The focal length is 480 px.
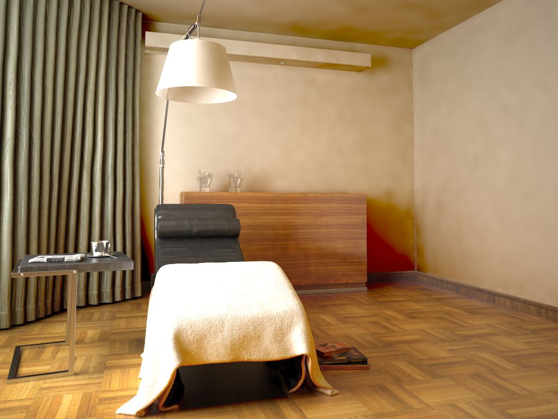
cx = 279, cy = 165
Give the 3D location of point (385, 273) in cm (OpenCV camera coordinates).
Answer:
(110, 110, 496)

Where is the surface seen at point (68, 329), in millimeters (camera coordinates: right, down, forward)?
(-1202, 935, 2753)

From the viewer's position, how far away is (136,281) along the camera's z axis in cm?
402

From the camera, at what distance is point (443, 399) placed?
203 cm

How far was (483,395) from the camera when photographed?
207 cm

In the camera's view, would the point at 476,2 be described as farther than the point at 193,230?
Yes

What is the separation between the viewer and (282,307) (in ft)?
6.81

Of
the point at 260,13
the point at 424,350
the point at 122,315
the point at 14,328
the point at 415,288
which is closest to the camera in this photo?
the point at 424,350

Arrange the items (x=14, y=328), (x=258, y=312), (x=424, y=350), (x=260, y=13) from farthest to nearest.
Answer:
(x=260, y=13) > (x=14, y=328) > (x=424, y=350) > (x=258, y=312)

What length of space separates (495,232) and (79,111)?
345cm

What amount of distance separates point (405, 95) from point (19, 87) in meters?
3.66

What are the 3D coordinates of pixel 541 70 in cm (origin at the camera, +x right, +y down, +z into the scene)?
(194, -70, 355)

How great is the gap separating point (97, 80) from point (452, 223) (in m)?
3.37

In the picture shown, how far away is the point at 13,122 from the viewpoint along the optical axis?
3.13 m

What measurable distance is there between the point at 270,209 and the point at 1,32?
93.9 inches

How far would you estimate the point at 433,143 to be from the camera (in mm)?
4826

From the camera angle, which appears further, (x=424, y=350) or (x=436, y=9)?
(x=436, y=9)

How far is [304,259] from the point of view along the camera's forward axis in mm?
4267

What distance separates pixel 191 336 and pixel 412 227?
143 inches

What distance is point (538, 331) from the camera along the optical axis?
10.2 ft

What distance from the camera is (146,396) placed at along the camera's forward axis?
72.9 inches

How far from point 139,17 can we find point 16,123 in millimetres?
1529

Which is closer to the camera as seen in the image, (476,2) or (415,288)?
(476,2)
